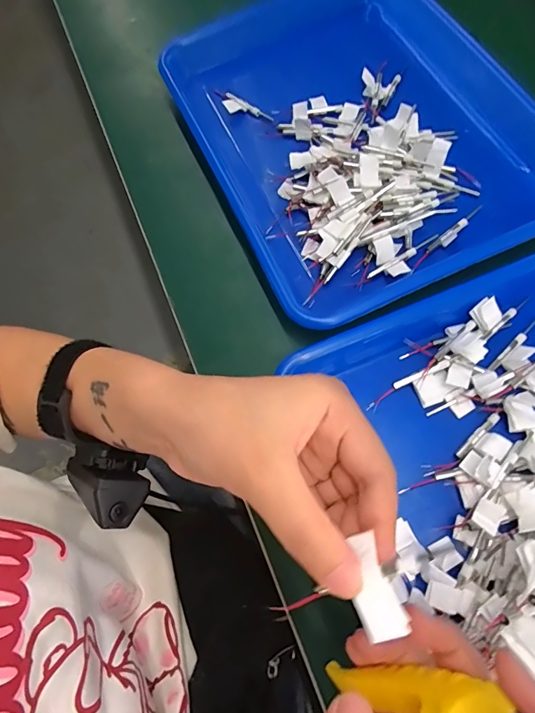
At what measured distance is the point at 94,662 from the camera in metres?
0.212

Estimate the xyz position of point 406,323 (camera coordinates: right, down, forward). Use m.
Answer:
(0.096, -0.022, 0.296)

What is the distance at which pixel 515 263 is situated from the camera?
29.5 centimetres

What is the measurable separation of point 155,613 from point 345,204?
0.334m

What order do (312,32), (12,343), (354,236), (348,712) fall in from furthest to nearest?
1. (312,32)
2. (354,236)
3. (12,343)
4. (348,712)

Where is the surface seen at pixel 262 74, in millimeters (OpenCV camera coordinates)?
(-6, -291, 442)

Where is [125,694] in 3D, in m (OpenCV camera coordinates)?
(-0.078, 0.185, 0.222)

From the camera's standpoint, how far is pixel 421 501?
0.870ft

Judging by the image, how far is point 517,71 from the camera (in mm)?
1563

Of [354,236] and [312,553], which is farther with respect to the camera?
[354,236]

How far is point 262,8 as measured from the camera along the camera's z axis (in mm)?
412

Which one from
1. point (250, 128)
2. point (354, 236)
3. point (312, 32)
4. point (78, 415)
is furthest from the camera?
point (312, 32)

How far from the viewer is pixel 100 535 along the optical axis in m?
0.305

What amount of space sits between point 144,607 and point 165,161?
39.3 centimetres

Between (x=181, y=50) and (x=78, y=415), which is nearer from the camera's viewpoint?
(x=78, y=415)

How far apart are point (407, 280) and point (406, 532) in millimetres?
166

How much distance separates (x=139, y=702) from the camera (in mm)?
222

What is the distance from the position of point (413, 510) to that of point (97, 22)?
0.591 meters

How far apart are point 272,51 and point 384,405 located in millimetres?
379

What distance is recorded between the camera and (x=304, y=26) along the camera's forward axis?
430mm

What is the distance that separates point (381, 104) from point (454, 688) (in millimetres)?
417

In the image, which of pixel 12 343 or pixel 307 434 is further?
pixel 12 343

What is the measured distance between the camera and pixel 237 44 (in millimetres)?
419
